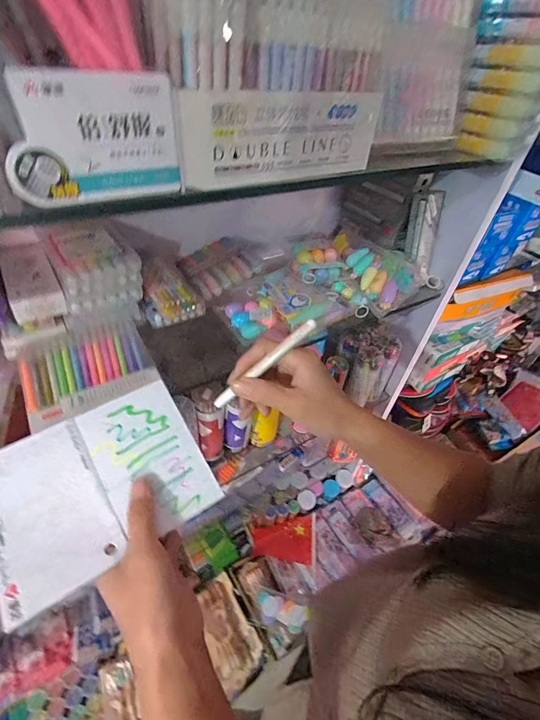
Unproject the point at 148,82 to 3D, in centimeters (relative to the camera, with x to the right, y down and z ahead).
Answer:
(-8.2, -18.7, 23.1)

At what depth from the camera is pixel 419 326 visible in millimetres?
770

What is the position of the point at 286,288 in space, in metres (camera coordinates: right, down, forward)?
(0.026, -0.113, 0.543)

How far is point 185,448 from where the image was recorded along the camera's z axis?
1.010 ft

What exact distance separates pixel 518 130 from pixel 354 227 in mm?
314

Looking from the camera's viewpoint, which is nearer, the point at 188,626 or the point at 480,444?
the point at 188,626

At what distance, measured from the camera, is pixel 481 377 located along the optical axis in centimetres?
143.3

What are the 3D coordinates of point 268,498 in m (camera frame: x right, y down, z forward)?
(-0.005, 0.445, 1.102)

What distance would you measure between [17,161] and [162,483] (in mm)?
254

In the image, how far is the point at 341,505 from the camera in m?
1.160

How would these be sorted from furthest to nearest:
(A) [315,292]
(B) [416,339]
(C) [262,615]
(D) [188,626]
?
(C) [262,615] → (B) [416,339] → (A) [315,292] → (D) [188,626]

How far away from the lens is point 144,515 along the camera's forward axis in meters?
0.267

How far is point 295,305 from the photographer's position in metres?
0.517

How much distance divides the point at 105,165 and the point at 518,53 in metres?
0.558

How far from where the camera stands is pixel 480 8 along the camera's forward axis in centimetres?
46.1

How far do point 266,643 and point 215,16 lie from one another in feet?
4.120

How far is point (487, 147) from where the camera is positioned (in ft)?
1.653

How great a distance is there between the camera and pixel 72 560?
251 millimetres

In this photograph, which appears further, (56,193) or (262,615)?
(262,615)

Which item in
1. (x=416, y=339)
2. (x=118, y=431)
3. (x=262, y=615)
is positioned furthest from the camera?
(x=262, y=615)

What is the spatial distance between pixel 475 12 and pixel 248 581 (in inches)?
51.40

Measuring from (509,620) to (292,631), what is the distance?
0.976m

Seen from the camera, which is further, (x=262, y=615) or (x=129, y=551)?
(x=262, y=615)
